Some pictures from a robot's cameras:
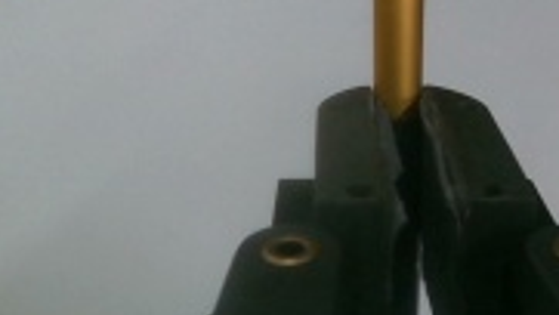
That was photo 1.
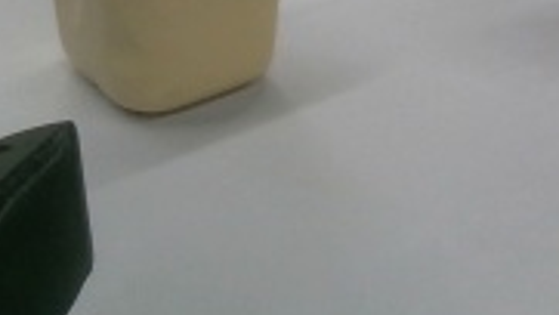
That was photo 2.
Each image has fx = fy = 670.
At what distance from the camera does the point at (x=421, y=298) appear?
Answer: Close to 225 millimetres.
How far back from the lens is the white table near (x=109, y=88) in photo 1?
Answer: Its depth is about 308 millimetres.
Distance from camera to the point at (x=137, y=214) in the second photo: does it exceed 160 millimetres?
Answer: Yes
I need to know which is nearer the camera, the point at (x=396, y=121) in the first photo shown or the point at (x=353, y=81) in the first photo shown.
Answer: I'd say the point at (x=396, y=121) in the first photo shown.
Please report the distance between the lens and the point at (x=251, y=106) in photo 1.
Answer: 306 millimetres or so.
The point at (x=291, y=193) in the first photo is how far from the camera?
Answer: The camera is 87 millimetres from the point at (x=291, y=193) in the first photo.
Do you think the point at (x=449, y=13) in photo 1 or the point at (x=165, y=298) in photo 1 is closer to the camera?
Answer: That's the point at (x=165, y=298) in photo 1.
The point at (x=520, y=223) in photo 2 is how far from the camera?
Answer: Close to 256 millimetres.
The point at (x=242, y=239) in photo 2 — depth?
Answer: Around 243 millimetres.
